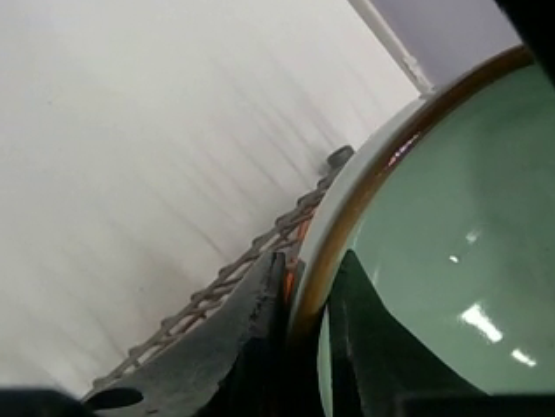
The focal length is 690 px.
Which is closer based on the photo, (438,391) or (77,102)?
(438,391)

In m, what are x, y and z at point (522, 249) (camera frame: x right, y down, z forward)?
(0.065, 0.011, 0.179)

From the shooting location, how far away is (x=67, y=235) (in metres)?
0.489

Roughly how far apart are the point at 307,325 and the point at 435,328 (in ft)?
0.231

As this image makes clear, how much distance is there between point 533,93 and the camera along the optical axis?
14.5cm

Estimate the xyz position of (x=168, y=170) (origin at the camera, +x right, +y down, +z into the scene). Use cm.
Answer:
(-8.3, -3.0, 54.7)

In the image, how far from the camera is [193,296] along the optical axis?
1.732ft

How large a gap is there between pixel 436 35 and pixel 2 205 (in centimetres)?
48.5

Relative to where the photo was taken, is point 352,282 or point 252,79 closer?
point 352,282

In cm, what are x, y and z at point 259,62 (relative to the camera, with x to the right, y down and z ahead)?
(-1.5, -13.4, 63.0)

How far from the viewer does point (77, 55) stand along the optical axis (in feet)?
1.737

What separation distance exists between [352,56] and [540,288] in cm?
55.3

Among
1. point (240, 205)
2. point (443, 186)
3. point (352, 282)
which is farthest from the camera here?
point (240, 205)

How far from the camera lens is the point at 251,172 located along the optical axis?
1.941 ft

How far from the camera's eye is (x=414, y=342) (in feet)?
0.303

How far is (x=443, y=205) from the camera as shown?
0.168 m

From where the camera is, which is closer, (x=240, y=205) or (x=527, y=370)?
(x=527, y=370)

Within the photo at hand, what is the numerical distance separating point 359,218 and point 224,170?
1.500 feet

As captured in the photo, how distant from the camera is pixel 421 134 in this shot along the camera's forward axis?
0.124 meters

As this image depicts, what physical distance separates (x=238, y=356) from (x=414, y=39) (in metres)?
0.721

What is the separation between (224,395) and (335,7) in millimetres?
678

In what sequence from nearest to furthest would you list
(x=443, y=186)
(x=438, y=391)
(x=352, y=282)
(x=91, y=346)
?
(x=438, y=391)
(x=352, y=282)
(x=443, y=186)
(x=91, y=346)

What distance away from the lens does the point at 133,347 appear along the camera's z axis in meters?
0.493
